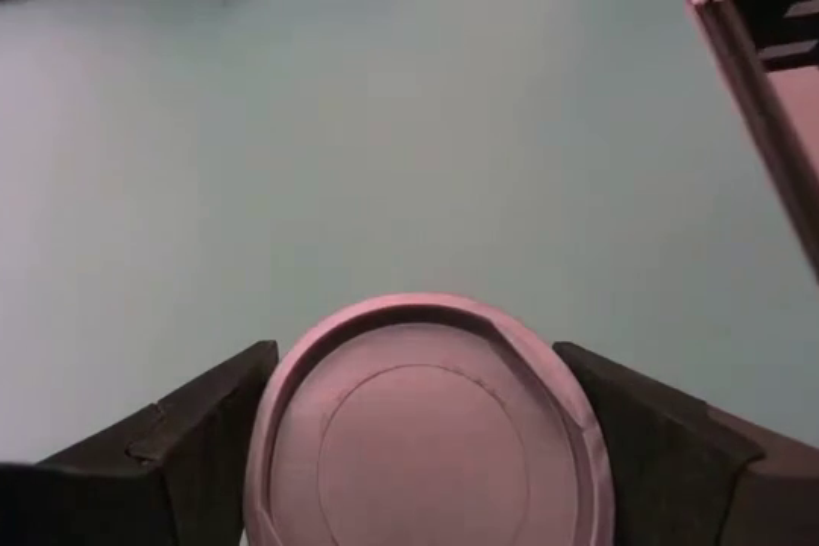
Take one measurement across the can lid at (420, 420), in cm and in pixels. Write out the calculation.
Real span ≈ 6.1 cm
Edge pixels: (257, 420), (595, 420)
Apparent span = 595 - 257 = 338 px
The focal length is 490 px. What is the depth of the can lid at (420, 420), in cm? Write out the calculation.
Distance from the camera = focal length × real span / apparent span = 490 × 6.1 / 338 = 8.8 cm
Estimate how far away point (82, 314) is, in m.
0.257
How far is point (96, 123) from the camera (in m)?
0.310
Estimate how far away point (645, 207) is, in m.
0.237
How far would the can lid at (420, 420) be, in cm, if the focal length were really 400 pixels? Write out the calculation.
Distance from the camera = focal length × real span / apparent span = 400 × 6.1 / 338 = 7.2 cm
